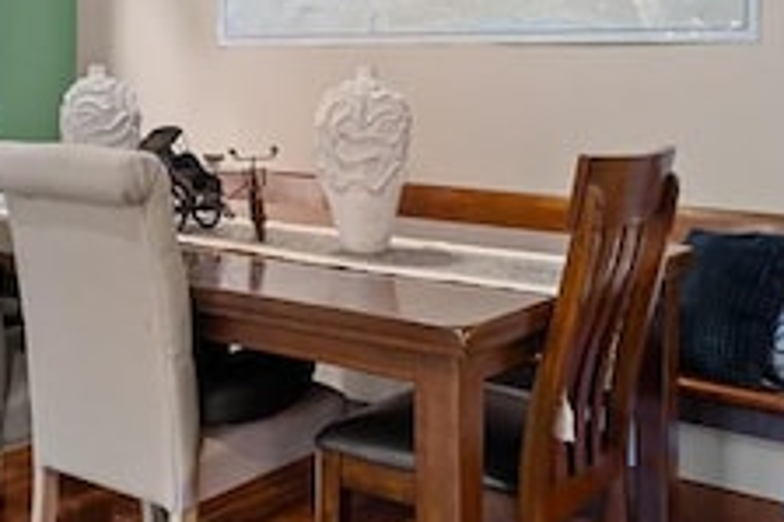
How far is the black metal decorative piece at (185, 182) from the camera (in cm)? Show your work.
Opposite edges: (161, 126), (214, 228)
True size ≈ 28.4 cm
Size in the image = √((214 − 161)² + (228 − 126)²) = 115 px
Focal length ≈ 1170 px
Depth = focal length × true size ÷ size in the image = 1170 × 28.4 ÷ 115 = 288.9 cm
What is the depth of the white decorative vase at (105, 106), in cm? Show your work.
Opposite edges: (100, 64), (100, 147)
True size ≈ 20.1 cm
Size in the image = 147 − 64 = 83 px
Depth = focal length × true size ÷ size in the image = 1170 × 20.1 ÷ 83 = 283.3 cm
